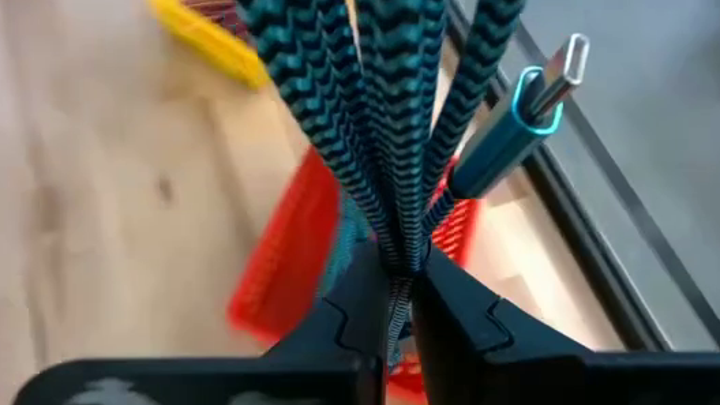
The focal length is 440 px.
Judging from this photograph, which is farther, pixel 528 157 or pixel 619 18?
pixel 619 18

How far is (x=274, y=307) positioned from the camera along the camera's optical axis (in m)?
0.27

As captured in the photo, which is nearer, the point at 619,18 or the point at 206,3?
the point at 206,3

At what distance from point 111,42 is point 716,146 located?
213.8cm

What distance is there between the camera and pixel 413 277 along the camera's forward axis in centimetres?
9.6

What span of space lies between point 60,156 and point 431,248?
280mm

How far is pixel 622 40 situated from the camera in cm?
188.3

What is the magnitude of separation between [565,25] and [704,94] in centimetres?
67.7

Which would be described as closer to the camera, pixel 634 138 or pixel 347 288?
pixel 347 288

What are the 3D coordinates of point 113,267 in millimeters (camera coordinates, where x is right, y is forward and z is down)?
(-147, 266, 39)

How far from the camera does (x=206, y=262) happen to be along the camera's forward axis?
0.28 metres

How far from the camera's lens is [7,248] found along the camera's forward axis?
0.26 meters

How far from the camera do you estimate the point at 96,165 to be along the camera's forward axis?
11.35 inches

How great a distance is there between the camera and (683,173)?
1624 mm

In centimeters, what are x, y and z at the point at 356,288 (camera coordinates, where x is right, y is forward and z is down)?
(-0.1, 8.0, 1.5)

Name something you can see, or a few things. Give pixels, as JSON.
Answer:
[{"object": "bundled teal braided USB cable", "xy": [367, 72]}]

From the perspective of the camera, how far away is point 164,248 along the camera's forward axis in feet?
0.91

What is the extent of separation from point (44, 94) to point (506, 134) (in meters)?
0.33
